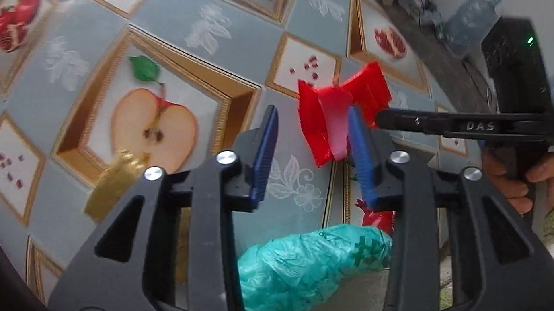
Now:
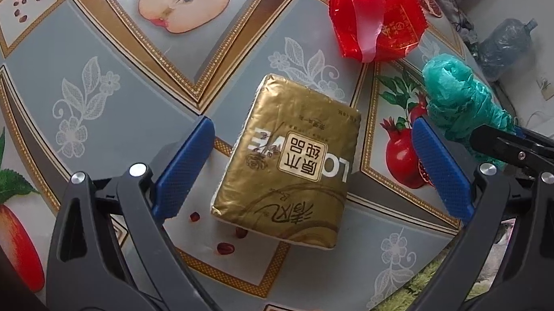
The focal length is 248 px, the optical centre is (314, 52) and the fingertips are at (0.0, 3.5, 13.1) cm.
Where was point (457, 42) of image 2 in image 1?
[423, 77]
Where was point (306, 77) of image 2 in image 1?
[285, 187]
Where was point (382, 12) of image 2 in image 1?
[348, 102]
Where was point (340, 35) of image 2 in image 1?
[311, 142]
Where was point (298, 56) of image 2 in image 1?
[274, 169]
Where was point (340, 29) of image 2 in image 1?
[310, 135]
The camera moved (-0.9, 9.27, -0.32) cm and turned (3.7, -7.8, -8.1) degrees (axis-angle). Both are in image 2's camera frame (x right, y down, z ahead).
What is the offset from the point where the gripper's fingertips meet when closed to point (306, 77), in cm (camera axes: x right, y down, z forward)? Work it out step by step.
Match in image 1: (285, 187)
Lens distortion: too large to triangulate
Estimated depth ≈ 16.2 cm
Right of the camera = (x − centre x) × depth ÷ focal length = (306 − 314) × 16.2 ÷ 248 = -0.5 cm
Down from the camera = (y − centre y) × depth ÷ focal length = (77 − 52) × 16.2 ÷ 248 = 1.6 cm
From the fingertips = (right, down, depth) − fingertips = (-0.5, 1.6, 16.2) − (0.0, 3.5, 13.1) = (-0.5, -1.9, 3.1) cm
Between the fingers? no
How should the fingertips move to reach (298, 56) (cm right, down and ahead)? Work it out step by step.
Match in image 1: (274, 169)
Lens distortion: too large to triangulate
Estimated depth ≈ 16.9 cm
Right of the camera = (x − centre x) × depth ÷ focal length = (298 − 314) × 16.9 ÷ 248 = -1.1 cm
Down from the camera = (y − centre y) × depth ÷ focal length = (56 − 52) × 16.9 ÷ 248 = 0.3 cm
From the fingertips = (right, down, depth) − fingertips = (-1.1, 0.3, 16.9) − (0.0, 3.5, 13.1) = (-1.1, -3.2, 3.8) cm
Between the fingers? no
